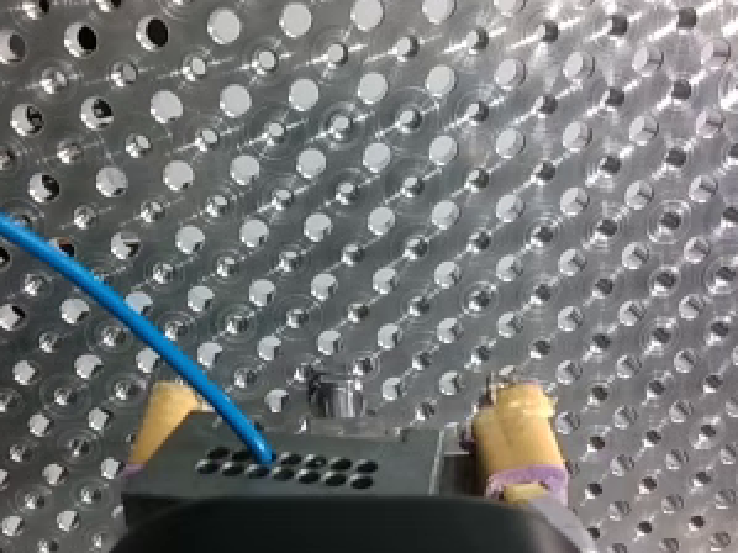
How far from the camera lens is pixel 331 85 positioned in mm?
234

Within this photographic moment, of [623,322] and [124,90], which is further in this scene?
[623,322]

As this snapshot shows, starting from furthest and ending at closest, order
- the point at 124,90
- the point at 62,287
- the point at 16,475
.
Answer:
1. the point at 16,475
2. the point at 62,287
3. the point at 124,90

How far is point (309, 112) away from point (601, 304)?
123 mm

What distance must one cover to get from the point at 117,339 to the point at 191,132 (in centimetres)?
7.9

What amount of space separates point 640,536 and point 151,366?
0.687 feet

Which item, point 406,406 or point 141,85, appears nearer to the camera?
point 141,85

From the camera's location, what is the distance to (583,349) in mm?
275

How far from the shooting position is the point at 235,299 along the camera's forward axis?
25.5 centimetres

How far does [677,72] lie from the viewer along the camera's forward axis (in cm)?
24.2

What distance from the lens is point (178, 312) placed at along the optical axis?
25.5cm

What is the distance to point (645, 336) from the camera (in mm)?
275

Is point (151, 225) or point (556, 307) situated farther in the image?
point (556, 307)

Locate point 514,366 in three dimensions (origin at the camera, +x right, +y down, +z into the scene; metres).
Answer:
(0.054, 0.033, 0.275)

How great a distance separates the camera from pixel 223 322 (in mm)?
258

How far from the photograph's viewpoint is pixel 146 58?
8.85 inches

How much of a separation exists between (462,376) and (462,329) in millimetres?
19

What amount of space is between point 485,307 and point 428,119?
0.070m

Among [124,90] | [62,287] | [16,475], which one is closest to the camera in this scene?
[124,90]

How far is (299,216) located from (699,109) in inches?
5.26

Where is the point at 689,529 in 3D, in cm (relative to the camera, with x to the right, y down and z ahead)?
(13.2, 10.4, 31.0)

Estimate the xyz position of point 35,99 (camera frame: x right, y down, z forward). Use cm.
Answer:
(-10.2, -5.4, 22.5)

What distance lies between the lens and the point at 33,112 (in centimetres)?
22.9
